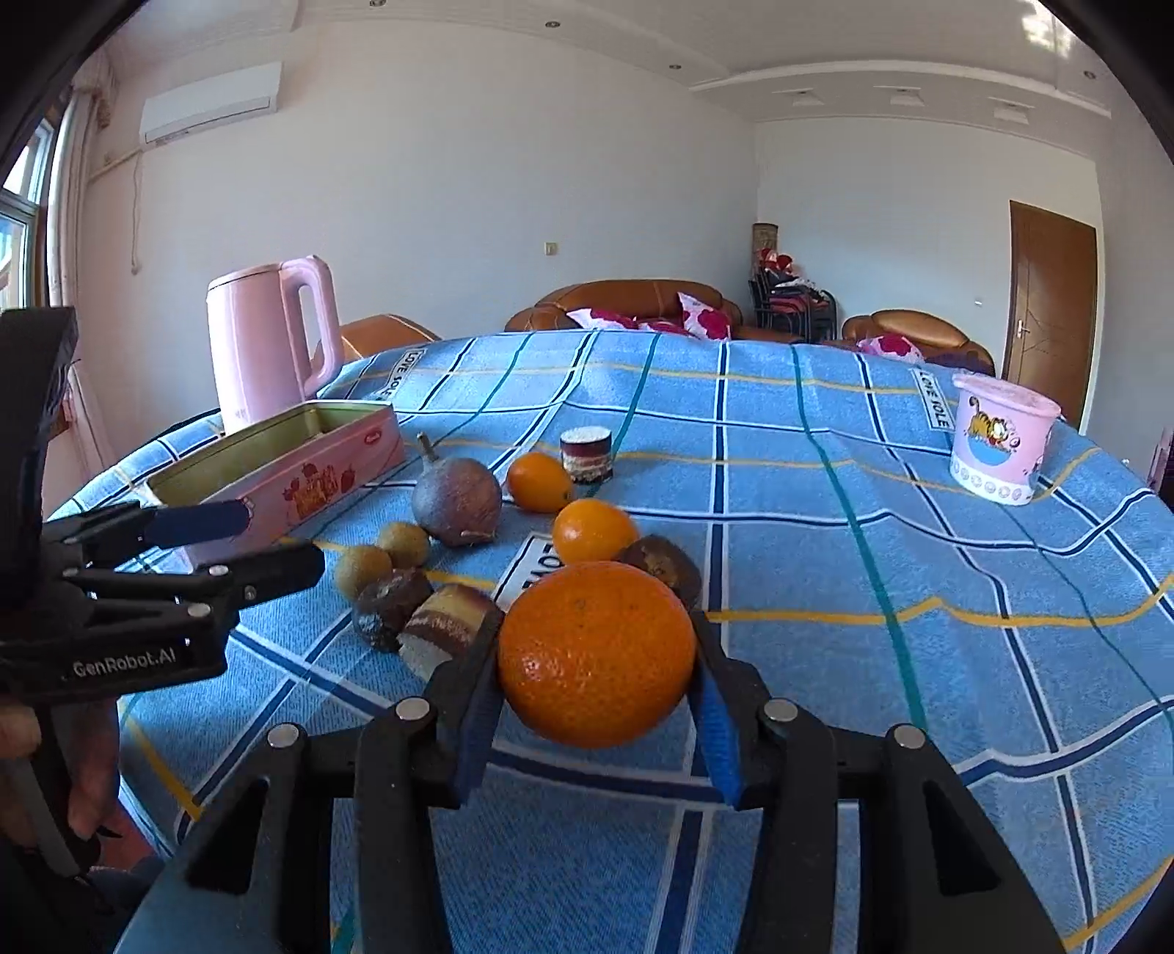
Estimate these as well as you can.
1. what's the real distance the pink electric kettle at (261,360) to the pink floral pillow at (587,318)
roughly 221.8 cm
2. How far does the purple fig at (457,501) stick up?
roughly 3.9 cm
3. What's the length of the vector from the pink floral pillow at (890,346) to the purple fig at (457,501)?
roughly 350.8 cm
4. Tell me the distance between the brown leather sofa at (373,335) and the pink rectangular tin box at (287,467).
roughly 121.0 cm
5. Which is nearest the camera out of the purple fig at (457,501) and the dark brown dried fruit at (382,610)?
the dark brown dried fruit
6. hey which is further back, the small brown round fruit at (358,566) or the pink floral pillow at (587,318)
the pink floral pillow
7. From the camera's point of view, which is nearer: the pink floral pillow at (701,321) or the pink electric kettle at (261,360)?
the pink electric kettle
